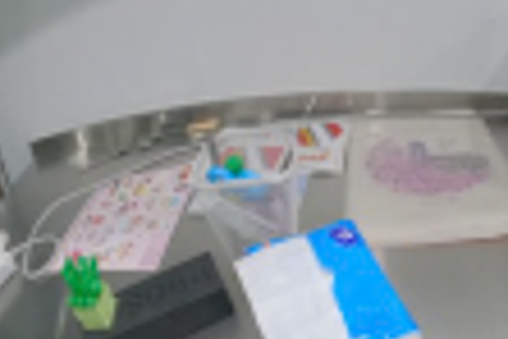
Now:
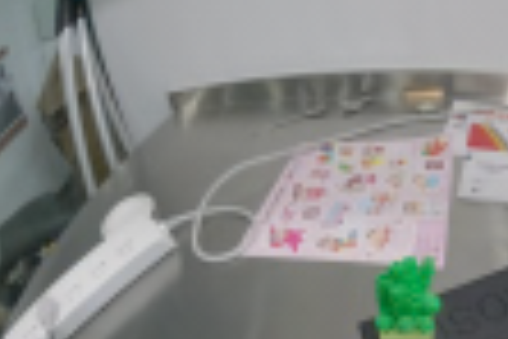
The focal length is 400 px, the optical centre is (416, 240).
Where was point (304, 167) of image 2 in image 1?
[98, 199]
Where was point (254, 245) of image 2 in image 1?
[55, 264]
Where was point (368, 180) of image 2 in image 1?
[132, 206]
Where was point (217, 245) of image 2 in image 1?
[35, 265]
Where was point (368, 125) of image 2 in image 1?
[153, 158]
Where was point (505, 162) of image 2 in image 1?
hidden
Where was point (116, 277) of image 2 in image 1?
out of view
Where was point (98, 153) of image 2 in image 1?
out of view
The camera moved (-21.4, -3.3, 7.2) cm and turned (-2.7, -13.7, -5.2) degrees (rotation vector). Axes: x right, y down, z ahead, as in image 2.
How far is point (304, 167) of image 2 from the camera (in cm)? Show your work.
Same point in image 1: (98, 199)
Lens distortion: too large to triangulate
Depth by eye ≈ 48.7 cm
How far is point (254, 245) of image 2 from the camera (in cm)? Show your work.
Same point in image 1: (55, 264)
Lens distortion: too large to triangulate
Depth by eye ≈ 39.0 cm
